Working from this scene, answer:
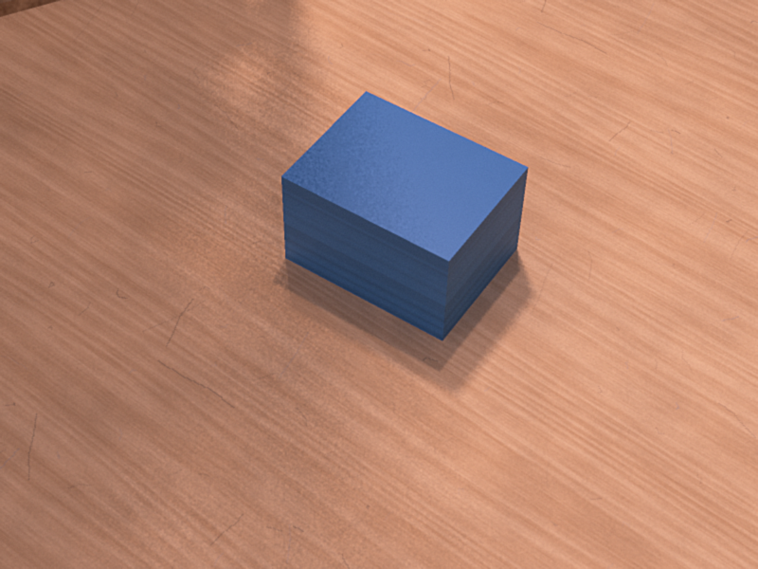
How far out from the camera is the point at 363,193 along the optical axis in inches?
16.25

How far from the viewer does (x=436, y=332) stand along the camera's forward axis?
424mm

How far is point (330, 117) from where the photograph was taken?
0.48 metres

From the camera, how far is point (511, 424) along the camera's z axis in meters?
0.41

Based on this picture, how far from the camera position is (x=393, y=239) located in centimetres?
40.5

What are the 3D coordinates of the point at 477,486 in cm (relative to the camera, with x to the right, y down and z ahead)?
(2.6, 5.4, 39.3)

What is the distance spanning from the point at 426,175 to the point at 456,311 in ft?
0.13

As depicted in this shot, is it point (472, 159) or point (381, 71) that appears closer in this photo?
point (472, 159)

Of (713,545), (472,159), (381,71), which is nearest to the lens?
(713,545)

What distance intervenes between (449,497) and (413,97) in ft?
0.51

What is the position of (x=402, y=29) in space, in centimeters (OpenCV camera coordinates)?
(0.8, -9.0, 51.3)

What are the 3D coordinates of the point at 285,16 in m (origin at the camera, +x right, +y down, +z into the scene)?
(-0.033, -0.095, 0.516)

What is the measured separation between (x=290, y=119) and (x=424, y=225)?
0.316 ft

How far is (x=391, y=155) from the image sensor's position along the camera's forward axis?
0.42m

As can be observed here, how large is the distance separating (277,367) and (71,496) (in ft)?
0.23

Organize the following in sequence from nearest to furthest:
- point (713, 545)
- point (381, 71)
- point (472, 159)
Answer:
1. point (713, 545)
2. point (472, 159)
3. point (381, 71)

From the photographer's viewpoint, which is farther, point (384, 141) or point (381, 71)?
point (381, 71)

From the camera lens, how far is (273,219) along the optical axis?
45.4 cm

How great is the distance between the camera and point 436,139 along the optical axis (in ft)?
1.40

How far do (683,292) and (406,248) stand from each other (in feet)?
0.30

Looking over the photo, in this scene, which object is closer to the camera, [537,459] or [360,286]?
[537,459]

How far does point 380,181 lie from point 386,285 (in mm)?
31

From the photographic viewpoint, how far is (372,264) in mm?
419
